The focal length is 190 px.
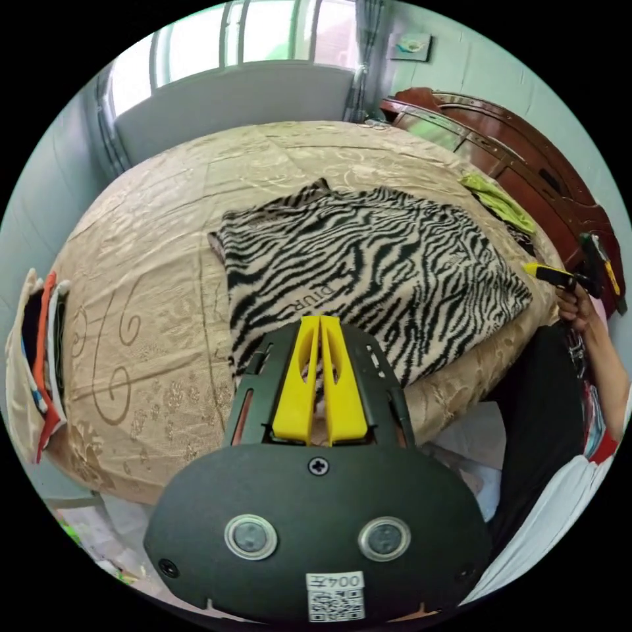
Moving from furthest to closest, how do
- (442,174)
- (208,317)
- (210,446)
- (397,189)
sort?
1. (442,174)
2. (397,189)
3. (208,317)
4. (210,446)

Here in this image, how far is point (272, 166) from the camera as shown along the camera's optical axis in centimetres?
47.6

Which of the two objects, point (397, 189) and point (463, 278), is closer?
point (463, 278)

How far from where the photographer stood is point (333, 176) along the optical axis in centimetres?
46.7

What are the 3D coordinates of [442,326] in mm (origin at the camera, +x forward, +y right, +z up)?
(238, 179, -7)

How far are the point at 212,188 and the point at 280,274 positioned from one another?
0.43 meters

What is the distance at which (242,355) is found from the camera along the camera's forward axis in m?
0.20

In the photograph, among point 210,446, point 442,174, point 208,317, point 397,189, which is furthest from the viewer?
point 442,174

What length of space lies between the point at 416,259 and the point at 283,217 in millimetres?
265

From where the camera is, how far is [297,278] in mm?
261

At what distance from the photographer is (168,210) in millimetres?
358

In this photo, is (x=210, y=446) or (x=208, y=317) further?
(x=208, y=317)

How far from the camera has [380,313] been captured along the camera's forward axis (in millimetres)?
239

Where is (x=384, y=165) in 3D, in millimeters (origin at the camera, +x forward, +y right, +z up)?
(572, 268, 639)

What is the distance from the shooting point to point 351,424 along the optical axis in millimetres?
65

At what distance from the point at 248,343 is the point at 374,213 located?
15.01 inches

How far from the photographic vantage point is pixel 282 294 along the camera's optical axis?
0.25 m

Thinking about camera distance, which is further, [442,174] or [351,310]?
[442,174]

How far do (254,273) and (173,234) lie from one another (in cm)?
27.1

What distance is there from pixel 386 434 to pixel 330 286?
21.9 cm

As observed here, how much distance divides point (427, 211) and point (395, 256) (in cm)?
28.3

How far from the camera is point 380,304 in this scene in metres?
0.24

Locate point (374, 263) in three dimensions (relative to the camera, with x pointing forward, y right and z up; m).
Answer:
(0.282, 0.089, 0.094)
